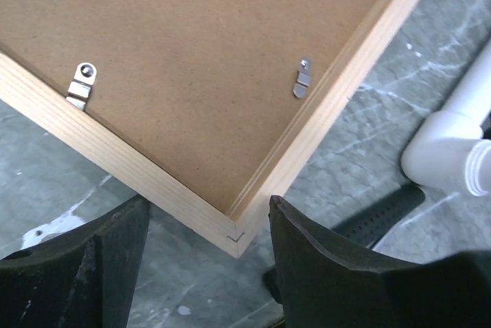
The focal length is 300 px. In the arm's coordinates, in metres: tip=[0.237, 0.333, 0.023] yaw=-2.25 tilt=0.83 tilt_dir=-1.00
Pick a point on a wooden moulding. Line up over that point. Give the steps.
Wooden moulding: pixel (213, 194)
Spot straight below the gripper: (208, 201)
Error right in the picture ≈ 0.005 m
Error up in the picture ≈ 0.002 m
Picture right, in the arm's axes = (cos(yaw), sin(yaw)) = (cos(-2.25), sin(-2.25)) = (-0.628, -0.778)
Picture up, in the arm's axes = (-sin(yaw), cos(yaw)) = (0.778, -0.628)
Move = error right * picture right + error up * picture up = 0.005 * (-0.628, -0.778) + 0.002 * (0.778, -0.628) = (-0.002, -0.005) m
Target = tip + move = (0.237, 0.333) + (-0.002, -0.005) = (0.235, 0.328) m
Length of the move = sqrt((-0.002)^2 + (-0.005)^2) = 0.005 m
Already lined up (within 0.02 m)? 0.005 < 0.02, so yes
